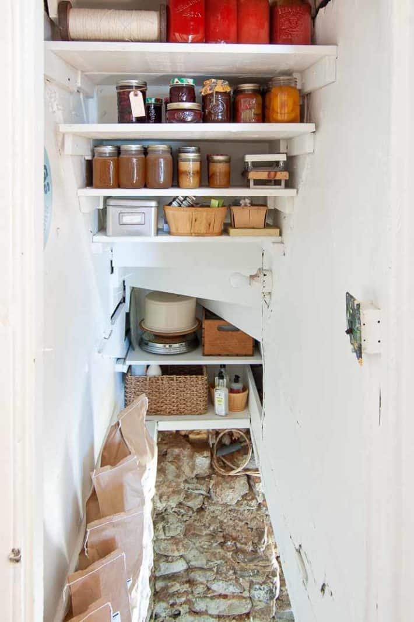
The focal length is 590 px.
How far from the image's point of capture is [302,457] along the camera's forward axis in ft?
5.41

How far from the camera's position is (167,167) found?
1643 mm

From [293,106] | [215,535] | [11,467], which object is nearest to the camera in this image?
[11,467]

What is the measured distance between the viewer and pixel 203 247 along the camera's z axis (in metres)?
2.18

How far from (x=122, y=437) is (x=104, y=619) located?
647 mm

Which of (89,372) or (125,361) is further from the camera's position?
(125,361)

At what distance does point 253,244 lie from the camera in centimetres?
221

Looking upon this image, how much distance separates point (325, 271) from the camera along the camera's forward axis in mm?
1383

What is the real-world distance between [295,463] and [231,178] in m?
0.98

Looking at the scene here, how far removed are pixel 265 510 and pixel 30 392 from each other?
6.22 feet

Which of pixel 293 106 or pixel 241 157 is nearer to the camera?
pixel 293 106

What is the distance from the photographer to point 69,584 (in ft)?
4.30

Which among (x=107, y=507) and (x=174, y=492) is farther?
(x=174, y=492)

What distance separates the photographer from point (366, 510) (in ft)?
3.45

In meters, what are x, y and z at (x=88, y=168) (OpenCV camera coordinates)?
(-0.35, -0.41, 1.72)

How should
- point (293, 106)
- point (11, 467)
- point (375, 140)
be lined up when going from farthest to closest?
1. point (293, 106)
2. point (375, 140)
3. point (11, 467)

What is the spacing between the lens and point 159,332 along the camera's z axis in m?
2.50

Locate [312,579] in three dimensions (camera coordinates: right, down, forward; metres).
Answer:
(0.28, 0.70, 1.55)

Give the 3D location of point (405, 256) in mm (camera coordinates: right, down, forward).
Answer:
(269, -74, 802)

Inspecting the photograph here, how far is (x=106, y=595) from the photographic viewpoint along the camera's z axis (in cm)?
133

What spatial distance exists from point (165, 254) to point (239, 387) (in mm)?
730

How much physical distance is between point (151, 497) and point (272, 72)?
4.45 ft

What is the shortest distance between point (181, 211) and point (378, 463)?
1.05 m
